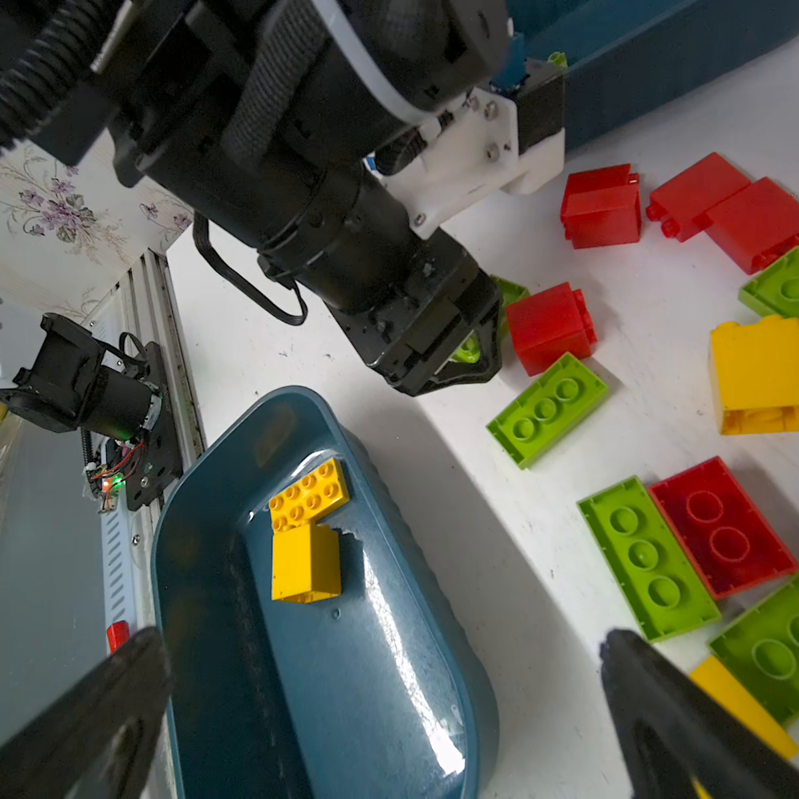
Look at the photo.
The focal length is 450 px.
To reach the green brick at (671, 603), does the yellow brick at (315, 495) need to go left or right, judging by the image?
right
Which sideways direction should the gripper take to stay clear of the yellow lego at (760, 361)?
left
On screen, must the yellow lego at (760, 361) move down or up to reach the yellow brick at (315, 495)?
down
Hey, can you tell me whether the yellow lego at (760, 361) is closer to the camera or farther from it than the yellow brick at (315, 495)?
closer
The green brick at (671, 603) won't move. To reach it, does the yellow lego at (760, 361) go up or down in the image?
down
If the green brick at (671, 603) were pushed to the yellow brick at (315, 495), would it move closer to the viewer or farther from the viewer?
farther
